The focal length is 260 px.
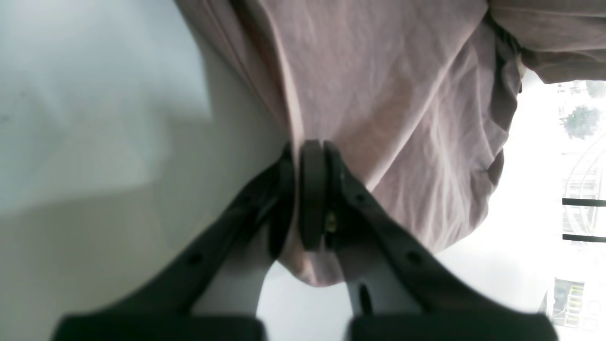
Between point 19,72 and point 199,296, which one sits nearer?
point 199,296

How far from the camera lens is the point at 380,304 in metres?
0.069

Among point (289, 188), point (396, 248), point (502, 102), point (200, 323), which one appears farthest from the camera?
point (502, 102)

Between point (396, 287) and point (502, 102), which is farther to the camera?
point (502, 102)

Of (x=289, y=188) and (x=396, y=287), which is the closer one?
(x=396, y=287)

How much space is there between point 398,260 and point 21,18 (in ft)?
0.408

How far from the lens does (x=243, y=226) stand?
0.073 metres

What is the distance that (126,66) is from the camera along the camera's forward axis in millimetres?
88

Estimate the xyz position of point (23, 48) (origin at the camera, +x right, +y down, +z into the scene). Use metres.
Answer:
(-0.083, -0.037, 0.073)

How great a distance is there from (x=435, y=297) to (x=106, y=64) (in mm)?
117

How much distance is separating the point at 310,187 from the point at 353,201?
17mm

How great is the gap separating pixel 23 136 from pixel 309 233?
0.094 m

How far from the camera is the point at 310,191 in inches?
3.62

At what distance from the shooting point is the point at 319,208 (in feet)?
0.306

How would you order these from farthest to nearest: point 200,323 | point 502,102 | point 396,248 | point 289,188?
point 502,102
point 289,188
point 396,248
point 200,323

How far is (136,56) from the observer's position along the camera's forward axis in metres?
0.090

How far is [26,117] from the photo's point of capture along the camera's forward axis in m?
0.074

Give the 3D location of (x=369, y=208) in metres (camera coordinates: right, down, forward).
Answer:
(0.019, 0.011, 0.080)

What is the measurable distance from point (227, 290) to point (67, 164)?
0.067 metres

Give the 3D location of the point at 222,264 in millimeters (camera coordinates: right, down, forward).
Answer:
(-20, 22, 61)

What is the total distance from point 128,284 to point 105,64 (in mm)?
76

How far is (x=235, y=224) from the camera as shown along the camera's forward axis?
0.072 m

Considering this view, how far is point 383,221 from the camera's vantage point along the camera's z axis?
0.244 feet
